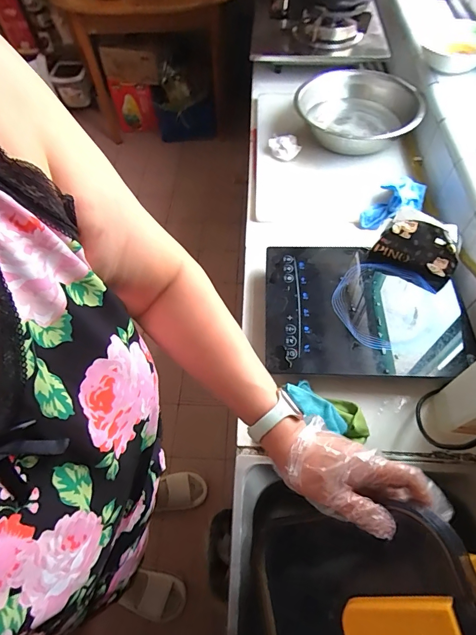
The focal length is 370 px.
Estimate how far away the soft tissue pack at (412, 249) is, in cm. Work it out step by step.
Opposite edges: (381, 233), (457, 264)
Actual span ≈ 16.5 cm
Span in pixels = √((457 − 381)² + (264 − 233)²) = 82 px
Depth = focal length × actual span / span in pixels = 370 × 16.5 / 82 = 74.5 cm
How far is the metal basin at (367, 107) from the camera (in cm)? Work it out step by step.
Opposite edges: (296, 111), (426, 111)
Actual span ≈ 35.4 cm
Span in pixels = 426 − 296 = 130 px
Depth = focal length × actual span / span in pixels = 370 × 35.4 / 130 = 100.8 cm
